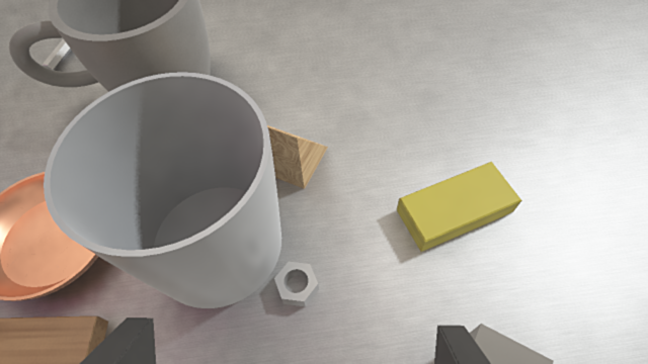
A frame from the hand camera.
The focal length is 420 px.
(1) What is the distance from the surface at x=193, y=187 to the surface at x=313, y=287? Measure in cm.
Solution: 9.1 centimeters
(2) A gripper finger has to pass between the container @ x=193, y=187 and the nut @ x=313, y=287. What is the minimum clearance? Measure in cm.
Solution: 0.5 centimeters
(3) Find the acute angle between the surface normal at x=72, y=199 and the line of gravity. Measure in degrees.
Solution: 87°
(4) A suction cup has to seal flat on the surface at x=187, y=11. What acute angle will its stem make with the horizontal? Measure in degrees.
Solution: 1°
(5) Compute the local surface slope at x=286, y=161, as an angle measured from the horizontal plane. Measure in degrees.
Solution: 90°
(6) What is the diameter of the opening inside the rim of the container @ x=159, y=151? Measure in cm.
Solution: 7.9 centimeters
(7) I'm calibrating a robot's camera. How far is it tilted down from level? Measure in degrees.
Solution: 59°
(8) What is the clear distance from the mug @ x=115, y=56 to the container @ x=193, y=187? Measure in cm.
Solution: 5.8 centimeters
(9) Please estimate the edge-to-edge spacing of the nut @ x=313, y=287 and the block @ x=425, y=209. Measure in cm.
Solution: 5.8 centimeters
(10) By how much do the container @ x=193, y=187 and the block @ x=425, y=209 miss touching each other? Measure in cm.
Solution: 6.5 centimeters
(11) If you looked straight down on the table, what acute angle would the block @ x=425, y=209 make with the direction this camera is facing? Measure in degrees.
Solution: 70°
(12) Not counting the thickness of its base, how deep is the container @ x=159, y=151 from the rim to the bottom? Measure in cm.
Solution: 8.4 centimeters
